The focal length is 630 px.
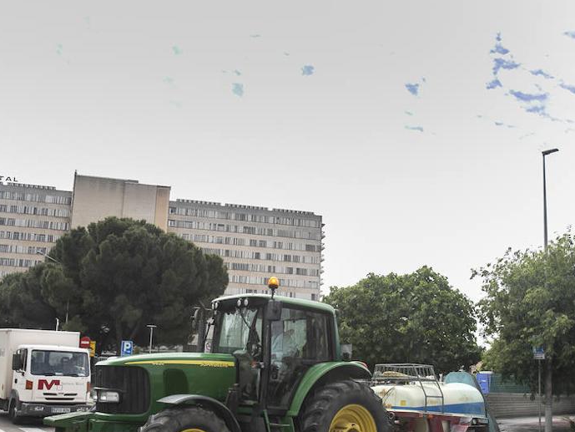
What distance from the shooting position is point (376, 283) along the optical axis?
1549 inches

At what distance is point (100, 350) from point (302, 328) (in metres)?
42.6

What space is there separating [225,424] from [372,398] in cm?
238

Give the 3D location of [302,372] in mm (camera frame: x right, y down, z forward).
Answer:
(203, 2117, 8344)

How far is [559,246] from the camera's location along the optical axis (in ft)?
73.2

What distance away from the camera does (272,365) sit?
7.99 metres

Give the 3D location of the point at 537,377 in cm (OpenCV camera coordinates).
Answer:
(901, 583, 2220)

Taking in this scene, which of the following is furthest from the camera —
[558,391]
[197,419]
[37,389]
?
[558,391]

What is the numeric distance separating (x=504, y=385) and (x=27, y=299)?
3585 cm

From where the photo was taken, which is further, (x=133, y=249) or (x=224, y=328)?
(x=133, y=249)

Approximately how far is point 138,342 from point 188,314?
4.48m

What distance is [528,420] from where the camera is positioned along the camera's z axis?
1063 inches

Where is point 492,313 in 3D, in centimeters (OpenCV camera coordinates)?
(752, 360, 2278)

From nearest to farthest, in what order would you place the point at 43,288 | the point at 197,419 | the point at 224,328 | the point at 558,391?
the point at 197,419 → the point at 224,328 → the point at 558,391 → the point at 43,288

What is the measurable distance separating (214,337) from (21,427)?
38.8 feet

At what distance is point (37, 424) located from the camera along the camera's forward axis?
18517 millimetres

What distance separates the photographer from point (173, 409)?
6809 mm

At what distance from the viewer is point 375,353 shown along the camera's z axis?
37068 millimetres

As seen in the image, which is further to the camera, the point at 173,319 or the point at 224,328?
the point at 173,319

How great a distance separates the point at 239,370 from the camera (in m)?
7.95

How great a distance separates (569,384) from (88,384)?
660 inches

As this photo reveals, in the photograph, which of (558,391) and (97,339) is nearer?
(558,391)

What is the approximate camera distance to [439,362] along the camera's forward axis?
3534 centimetres
